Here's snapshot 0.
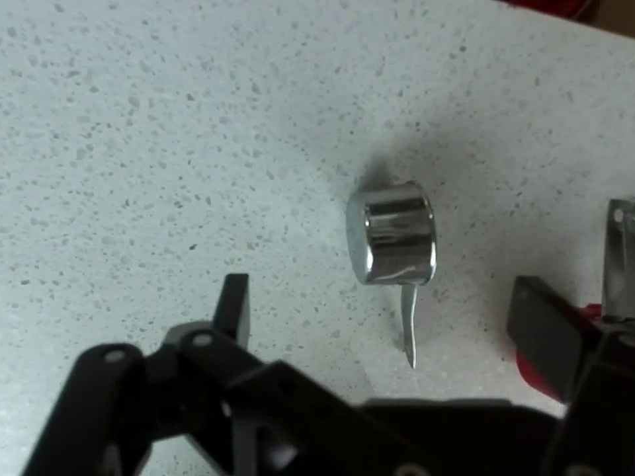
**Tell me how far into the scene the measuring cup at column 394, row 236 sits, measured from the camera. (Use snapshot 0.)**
22.6cm.

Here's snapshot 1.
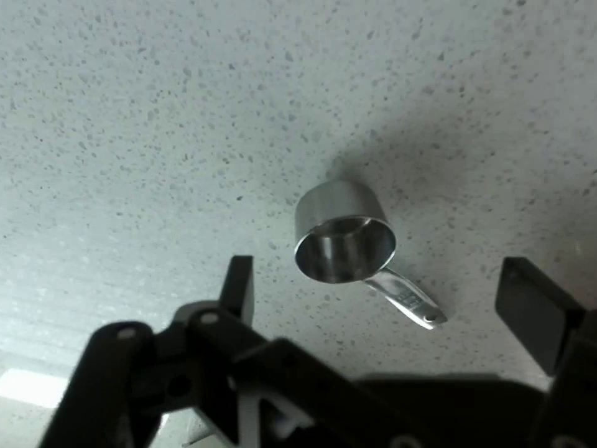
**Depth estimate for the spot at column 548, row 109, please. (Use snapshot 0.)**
28.2cm.

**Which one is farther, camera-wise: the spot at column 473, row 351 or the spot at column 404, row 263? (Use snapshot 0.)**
The spot at column 473, row 351.

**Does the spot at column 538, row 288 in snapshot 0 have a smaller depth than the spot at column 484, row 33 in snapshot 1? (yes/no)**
Yes.

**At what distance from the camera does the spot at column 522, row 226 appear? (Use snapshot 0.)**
30.4cm.

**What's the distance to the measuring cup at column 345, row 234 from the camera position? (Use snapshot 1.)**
27.0cm.

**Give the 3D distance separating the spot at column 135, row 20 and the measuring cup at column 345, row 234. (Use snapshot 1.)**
16.4cm.

